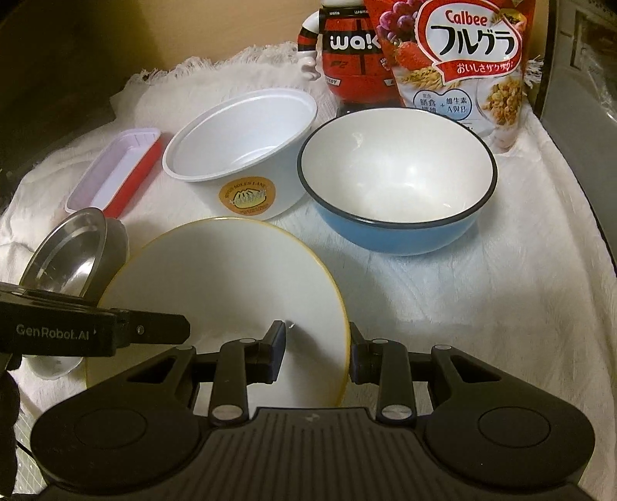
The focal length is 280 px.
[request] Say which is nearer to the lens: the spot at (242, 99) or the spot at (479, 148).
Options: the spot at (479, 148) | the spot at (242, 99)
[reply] the spot at (479, 148)
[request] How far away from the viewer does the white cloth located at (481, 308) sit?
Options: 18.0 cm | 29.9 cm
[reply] 18.0 cm
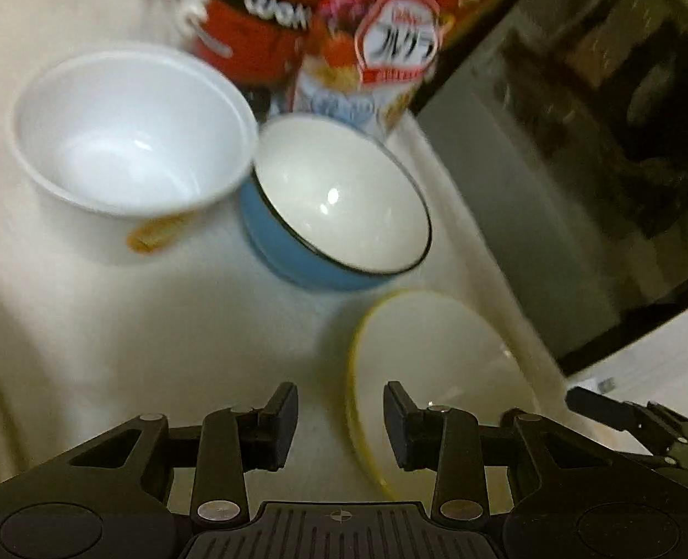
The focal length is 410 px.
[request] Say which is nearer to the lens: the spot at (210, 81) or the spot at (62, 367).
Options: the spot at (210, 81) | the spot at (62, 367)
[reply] the spot at (62, 367)
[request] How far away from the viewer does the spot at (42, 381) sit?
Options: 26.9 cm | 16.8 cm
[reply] 16.8 cm
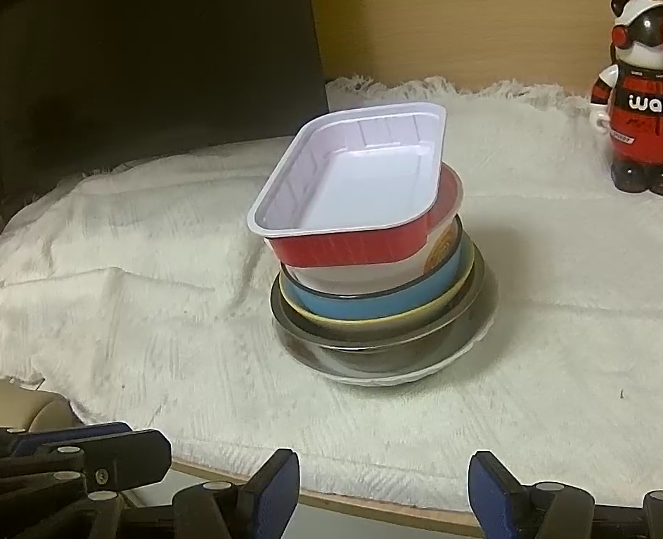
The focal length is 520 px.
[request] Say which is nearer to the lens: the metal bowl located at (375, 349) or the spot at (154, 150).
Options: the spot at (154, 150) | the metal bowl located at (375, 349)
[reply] the metal bowl located at (375, 349)
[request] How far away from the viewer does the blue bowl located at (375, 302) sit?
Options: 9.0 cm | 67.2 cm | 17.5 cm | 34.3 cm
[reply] 34.3 cm
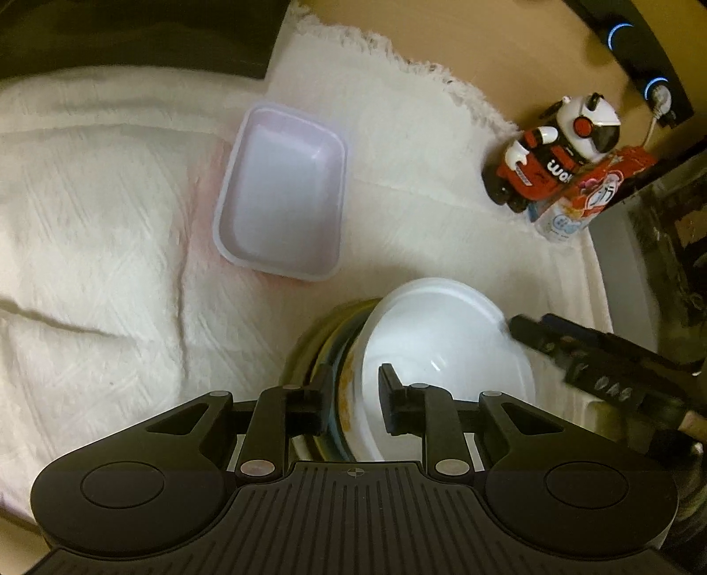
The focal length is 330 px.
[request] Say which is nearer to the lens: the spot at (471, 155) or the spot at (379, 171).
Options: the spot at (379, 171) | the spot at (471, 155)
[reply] the spot at (379, 171)
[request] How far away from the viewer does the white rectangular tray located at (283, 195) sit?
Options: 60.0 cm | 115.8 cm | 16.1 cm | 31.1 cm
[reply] 31.1 cm
